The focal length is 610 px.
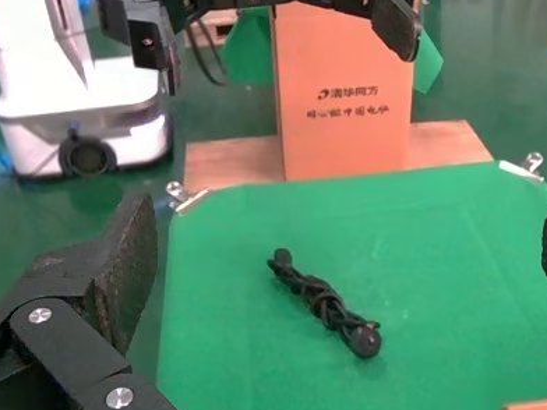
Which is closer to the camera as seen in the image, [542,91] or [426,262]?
[426,262]

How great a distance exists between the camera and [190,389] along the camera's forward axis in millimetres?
677

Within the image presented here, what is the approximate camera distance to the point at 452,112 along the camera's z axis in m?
2.593

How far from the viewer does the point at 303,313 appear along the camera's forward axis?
757 mm

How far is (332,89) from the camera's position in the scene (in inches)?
69.92

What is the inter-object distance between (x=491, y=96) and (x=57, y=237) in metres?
1.900

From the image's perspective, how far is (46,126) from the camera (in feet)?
7.142

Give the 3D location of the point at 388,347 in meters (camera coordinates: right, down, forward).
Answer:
(0.134, 0.165, 0.703)

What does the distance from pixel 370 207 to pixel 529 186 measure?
26.0 cm

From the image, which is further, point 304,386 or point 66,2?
point 66,2

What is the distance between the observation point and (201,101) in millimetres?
2693

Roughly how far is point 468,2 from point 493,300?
3.400 meters

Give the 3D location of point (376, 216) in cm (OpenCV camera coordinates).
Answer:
(15.4, 1.7, 90.1)

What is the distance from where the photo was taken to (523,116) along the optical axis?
2.515m

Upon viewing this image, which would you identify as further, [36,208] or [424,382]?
[36,208]

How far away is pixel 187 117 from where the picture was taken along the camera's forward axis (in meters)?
2.572

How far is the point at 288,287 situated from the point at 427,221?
0.241m

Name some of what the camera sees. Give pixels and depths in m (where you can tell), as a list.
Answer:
- upright cardboard carton [343,91]: 1.782 m
- bundled power cord [324,307]
